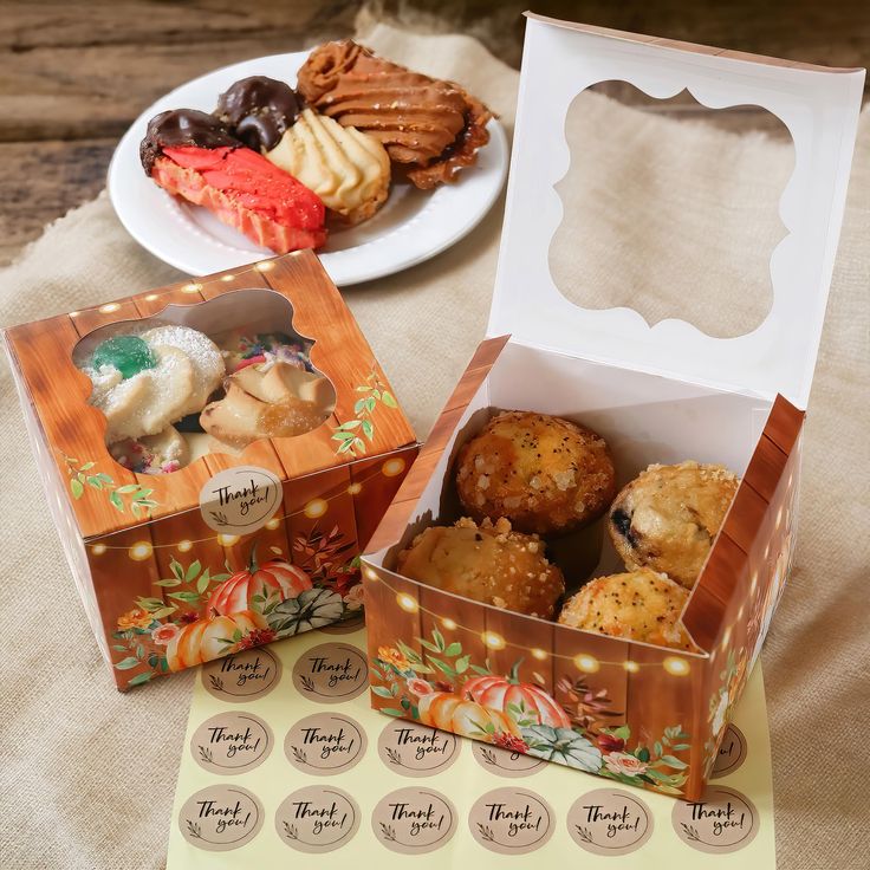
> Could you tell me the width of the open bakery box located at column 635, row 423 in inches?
5.4
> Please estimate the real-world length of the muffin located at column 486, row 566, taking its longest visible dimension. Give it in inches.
2.4
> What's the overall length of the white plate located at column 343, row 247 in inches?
7.7
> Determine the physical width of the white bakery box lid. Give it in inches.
6.0
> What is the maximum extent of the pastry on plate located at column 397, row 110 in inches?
4.0
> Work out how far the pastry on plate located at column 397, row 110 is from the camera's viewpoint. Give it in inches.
39.0
